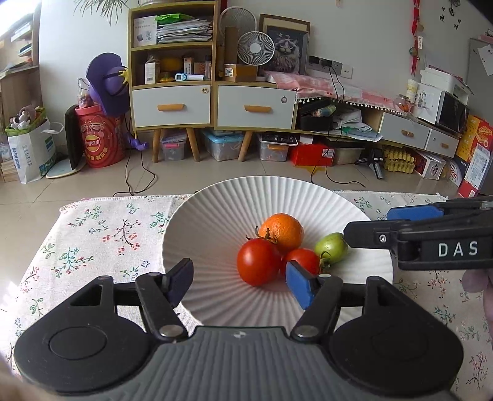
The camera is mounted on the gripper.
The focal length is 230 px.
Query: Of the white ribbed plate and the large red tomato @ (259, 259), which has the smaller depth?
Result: the large red tomato
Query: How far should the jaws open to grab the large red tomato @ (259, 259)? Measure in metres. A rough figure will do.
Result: 0.04m
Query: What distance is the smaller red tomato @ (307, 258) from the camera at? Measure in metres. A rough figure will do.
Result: 0.18m
